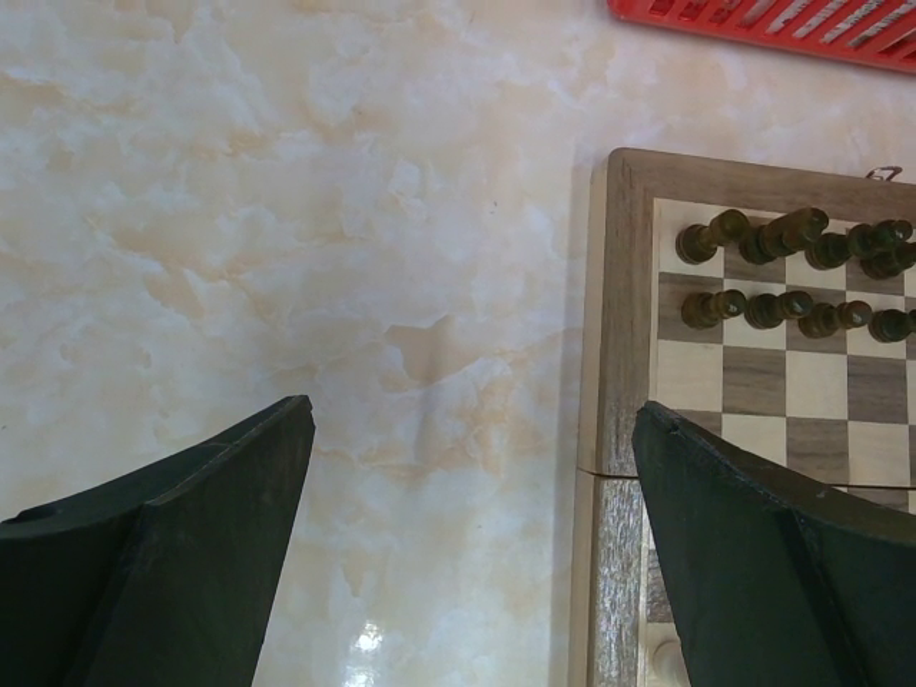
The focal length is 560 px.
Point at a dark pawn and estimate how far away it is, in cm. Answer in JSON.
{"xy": [704, 311], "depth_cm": 23.0}
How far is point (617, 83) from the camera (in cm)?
27.6
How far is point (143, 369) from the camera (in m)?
0.235
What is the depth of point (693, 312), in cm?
23.7
